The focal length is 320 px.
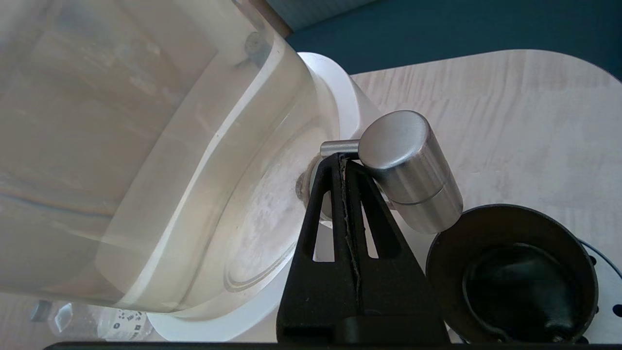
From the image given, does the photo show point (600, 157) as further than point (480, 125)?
No

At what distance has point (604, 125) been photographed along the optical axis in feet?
0.97

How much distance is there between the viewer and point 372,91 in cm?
52.0

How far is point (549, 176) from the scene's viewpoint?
12.00 inches

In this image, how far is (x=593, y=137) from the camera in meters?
0.30

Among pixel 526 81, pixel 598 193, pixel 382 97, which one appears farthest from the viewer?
pixel 382 97

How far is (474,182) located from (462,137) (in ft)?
0.21

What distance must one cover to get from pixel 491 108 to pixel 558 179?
0.12m

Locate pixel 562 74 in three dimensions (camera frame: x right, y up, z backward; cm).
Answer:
(27.8, 11.6, -34.0)

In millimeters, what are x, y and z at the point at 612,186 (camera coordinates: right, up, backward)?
(265, -6, -272)

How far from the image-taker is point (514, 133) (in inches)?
13.56

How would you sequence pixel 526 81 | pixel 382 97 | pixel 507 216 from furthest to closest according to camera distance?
pixel 382 97, pixel 526 81, pixel 507 216

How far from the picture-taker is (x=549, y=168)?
1.010ft

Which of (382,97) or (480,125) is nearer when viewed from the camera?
(480,125)

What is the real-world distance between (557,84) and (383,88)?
231mm

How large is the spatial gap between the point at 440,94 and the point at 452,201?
0.37 metres

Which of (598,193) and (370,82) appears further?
(370,82)

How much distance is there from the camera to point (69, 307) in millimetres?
499

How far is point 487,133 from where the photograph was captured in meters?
0.36

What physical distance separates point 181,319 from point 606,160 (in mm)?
370

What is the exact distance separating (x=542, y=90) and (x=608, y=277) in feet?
0.72

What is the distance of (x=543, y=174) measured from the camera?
0.31 meters

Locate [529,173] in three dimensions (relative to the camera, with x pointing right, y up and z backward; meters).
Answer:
(0.224, 0.007, -0.317)
